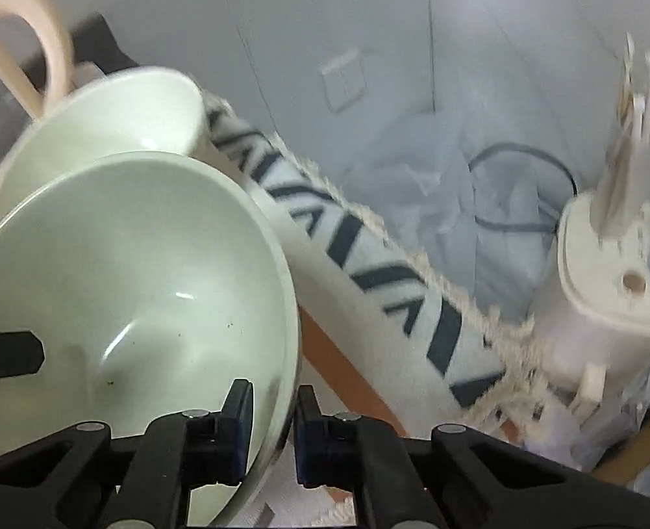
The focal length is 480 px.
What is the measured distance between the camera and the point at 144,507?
0.058m

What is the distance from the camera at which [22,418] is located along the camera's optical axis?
6.28 inches

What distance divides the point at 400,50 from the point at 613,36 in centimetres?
40.9

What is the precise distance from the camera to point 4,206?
25.9 centimetres

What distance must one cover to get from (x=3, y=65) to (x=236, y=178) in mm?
213

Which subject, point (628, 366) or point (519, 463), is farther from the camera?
point (628, 366)

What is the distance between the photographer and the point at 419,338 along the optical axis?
0.243 m

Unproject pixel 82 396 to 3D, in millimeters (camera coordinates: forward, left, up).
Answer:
(184, 103, -57)

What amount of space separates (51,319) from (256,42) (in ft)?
1.886

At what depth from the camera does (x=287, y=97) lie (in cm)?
74.3

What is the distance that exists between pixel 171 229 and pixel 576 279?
0.504 meters

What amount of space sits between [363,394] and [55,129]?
0.275 metres

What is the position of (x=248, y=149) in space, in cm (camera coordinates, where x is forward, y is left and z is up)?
(33.6, 5.4, 8.2)

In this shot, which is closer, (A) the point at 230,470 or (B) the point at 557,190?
(A) the point at 230,470

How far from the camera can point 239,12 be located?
1.932ft

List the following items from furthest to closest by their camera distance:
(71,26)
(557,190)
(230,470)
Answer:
1. (557,190)
2. (71,26)
3. (230,470)

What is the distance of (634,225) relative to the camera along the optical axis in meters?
0.541

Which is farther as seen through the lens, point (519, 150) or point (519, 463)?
point (519, 150)

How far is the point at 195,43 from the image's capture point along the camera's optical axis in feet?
1.893

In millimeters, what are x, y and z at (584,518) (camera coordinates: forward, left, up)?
(54, -38, -35)

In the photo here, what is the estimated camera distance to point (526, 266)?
2.633 ft

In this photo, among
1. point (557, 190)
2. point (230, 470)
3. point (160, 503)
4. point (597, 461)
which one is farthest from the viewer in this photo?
point (557, 190)

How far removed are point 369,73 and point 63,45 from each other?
2.047ft
